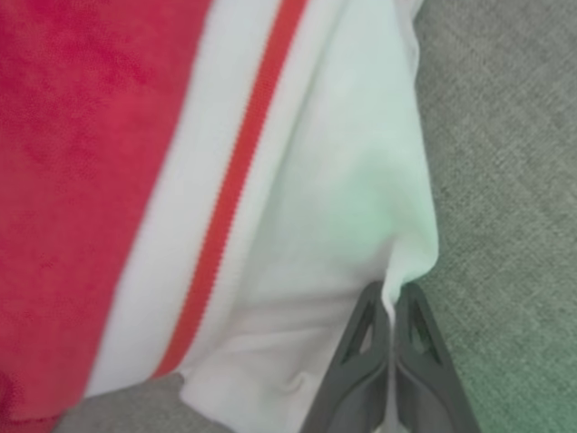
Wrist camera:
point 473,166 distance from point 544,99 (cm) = 2
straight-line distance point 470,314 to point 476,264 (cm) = 1
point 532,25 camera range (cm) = 9
